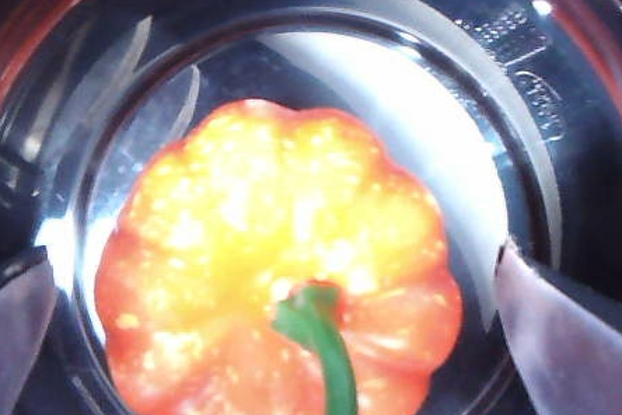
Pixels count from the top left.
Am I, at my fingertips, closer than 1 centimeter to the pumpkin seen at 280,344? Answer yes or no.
No
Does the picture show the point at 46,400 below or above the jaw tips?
Below
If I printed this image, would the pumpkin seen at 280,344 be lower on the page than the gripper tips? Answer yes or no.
Yes
